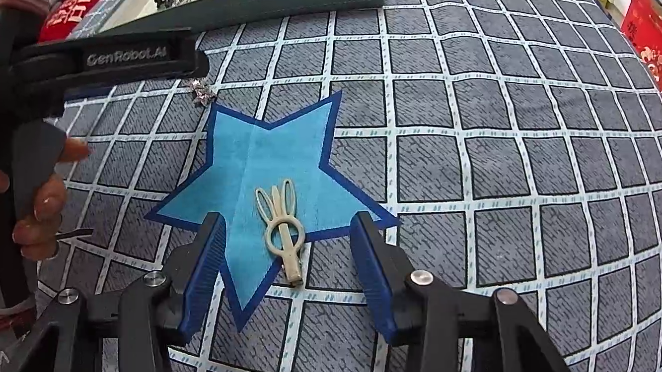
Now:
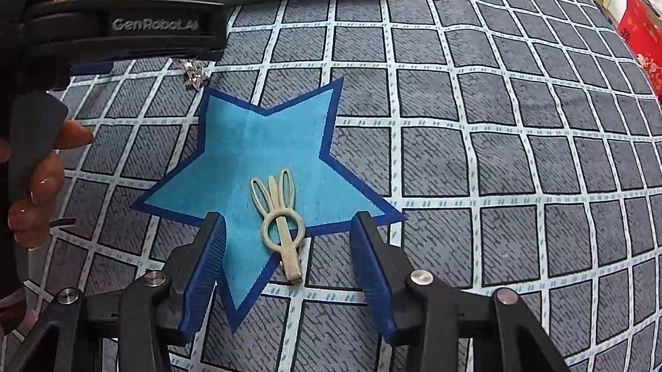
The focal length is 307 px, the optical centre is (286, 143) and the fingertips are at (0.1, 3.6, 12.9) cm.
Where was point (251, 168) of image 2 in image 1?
[255, 179]
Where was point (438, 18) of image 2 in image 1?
[434, 27]
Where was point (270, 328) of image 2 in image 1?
[273, 327]
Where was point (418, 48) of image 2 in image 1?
[414, 58]
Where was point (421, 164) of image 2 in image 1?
[416, 171]
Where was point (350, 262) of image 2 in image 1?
[348, 264]
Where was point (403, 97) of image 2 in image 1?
[398, 107]
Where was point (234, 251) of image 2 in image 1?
[240, 256]
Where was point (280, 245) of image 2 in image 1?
[282, 250]
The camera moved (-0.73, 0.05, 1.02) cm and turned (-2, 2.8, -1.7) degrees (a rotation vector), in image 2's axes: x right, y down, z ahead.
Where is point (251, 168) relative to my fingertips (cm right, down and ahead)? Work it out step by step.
Match in image 1: (255, 179)
Lens distortion: small
Corrected for the turn = (255, 179) rotated by (2, -2.8, 1.7) degrees = (239, 167)
Disparity in x = 239 − 251 = -12 px
Pixels from centre = 239 − 286 = -47 px
Depth = (focal length × move right − pixels from centre × move ahead) ÷ disparity = (307 × (-0.73) − (-47) × 1.02) ÷ (-12) = (-224.11 − (-47.94)) ÷ (-12) = -176.17 ÷ (-12) = 14.7 cm
Right of the camera = (x − centre x) × depth ÷ focal length = (251 − 286) × 14.7 ÷ 307 = -1.7 cm
Down from the camera = (y − centre y) × depth ÷ focal length = (168 − 143) × 14.7 ÷ 307 = 1.2 cm
From the fingertips = (right, down, depth) − fingertips = (-1.7, 1.2, 14.7) − (0.1, 3.6, 12.9) = (-1.8, -2.4, 1.8) cm
Would closing now pinch that exact spot? no
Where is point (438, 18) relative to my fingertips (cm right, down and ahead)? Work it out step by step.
Match in image 1: (434, 27)
Lens distortion: too large to triangulate
Depth ≈ 19.3 cm
Right of the camera ≈ 11.3 cm
Down from the camera ≈ -9.3 cm
From the fingertips = (right, down, depth) − fingertips = (11.3, -9.3, 19.3) − (0.1, 3.6, 12.9) = (11.2, -12.9, 6.4) cm
Would closing now pinch that exact spot? no
